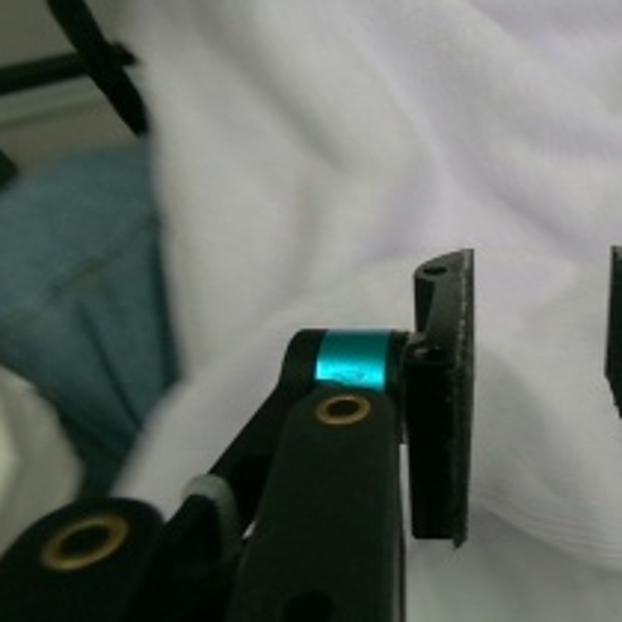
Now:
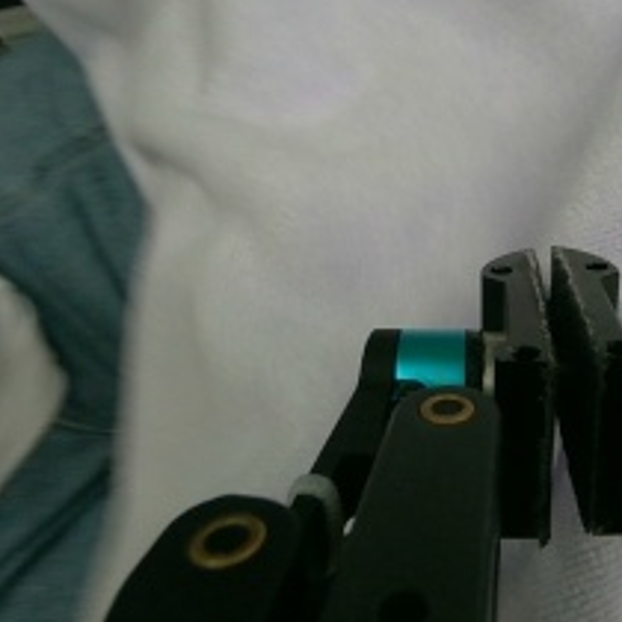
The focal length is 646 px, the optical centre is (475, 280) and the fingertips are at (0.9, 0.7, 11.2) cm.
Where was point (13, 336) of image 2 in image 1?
[37, 431]
